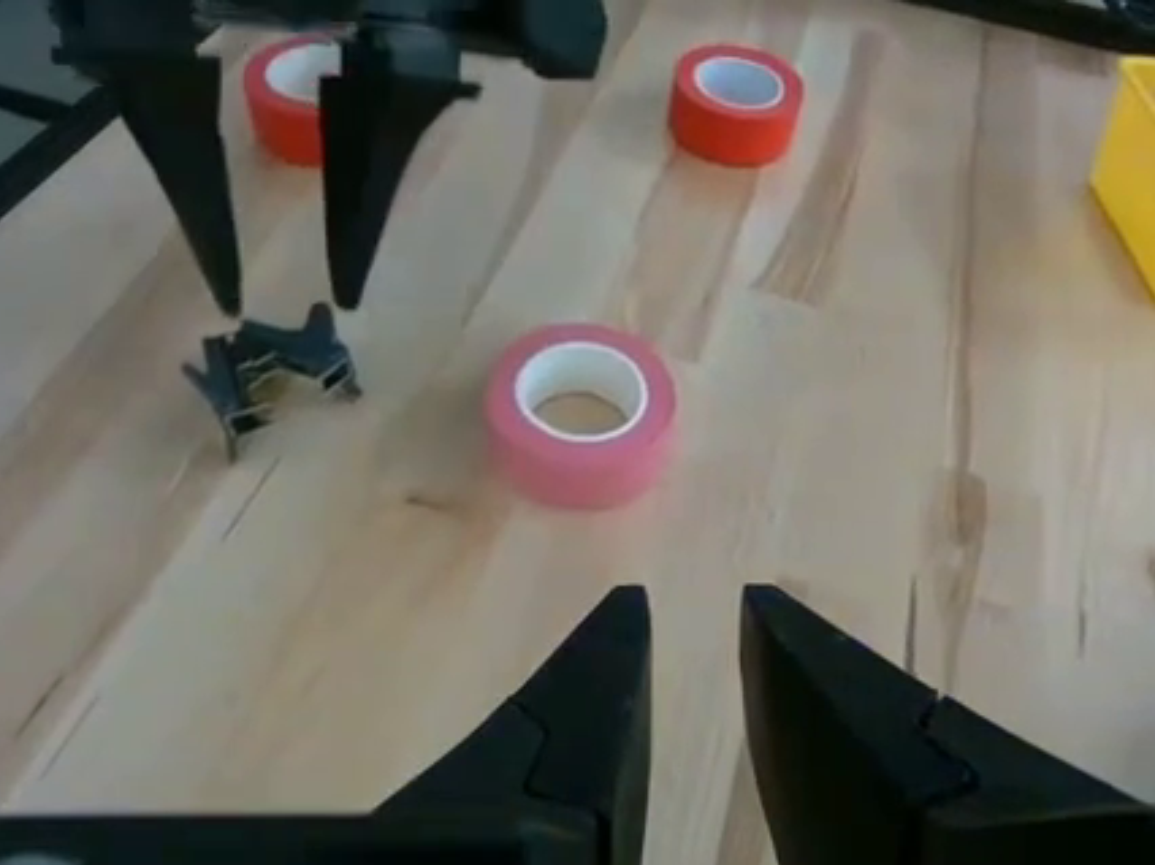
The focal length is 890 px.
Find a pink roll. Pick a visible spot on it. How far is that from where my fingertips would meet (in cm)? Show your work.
Where the fingertips would meet: at (716, 635), depth ≈ 10.9 cm
Pink roll: at (570, 470), depth ≈ 27.4 cm
Ahead = object depth - fingertip depth = 27.4 - 10.9 = 16.5 cm
Right of the fingertips ≈ -2.9 cm
Down from the fingertips ≈ -2.3 cm
Distance = √(ahead² + right² + down²) = √(16.5² + (-2.9)² + (-2.3)²) = 16.9 cm
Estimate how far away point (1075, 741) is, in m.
0.259
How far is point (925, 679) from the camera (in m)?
0.266
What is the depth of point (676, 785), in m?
0.240
